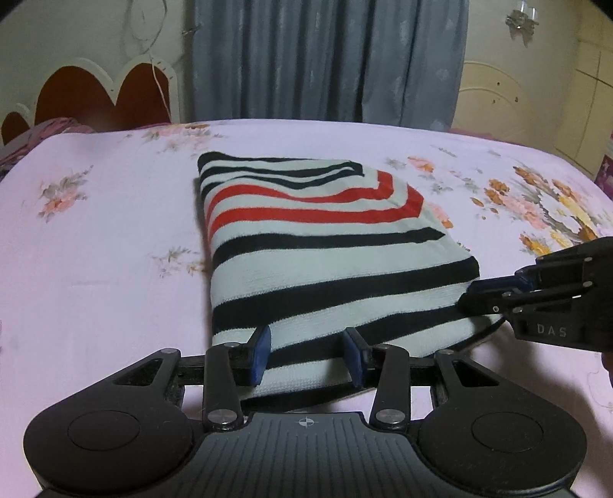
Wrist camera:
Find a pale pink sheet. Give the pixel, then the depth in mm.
(x=115, y=268), 222 millimetres
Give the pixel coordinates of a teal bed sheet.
No teal bed sheet in view
